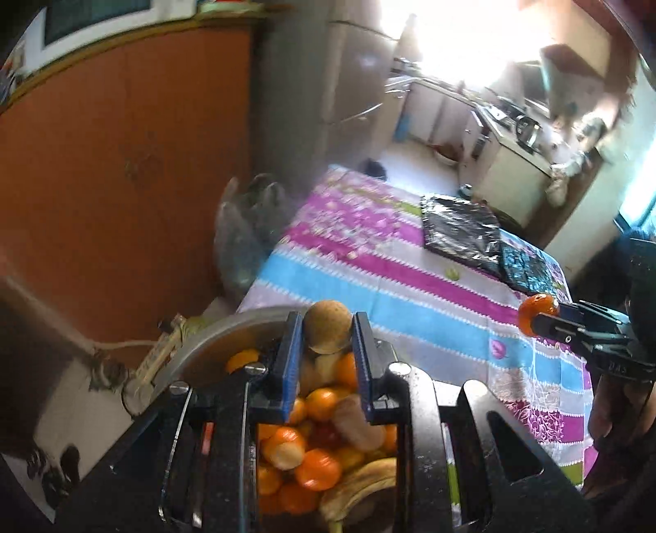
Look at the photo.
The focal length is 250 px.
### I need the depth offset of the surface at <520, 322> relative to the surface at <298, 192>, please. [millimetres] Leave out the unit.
-773

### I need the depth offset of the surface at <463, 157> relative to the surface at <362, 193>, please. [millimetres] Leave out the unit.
1612

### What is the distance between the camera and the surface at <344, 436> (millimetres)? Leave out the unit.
181

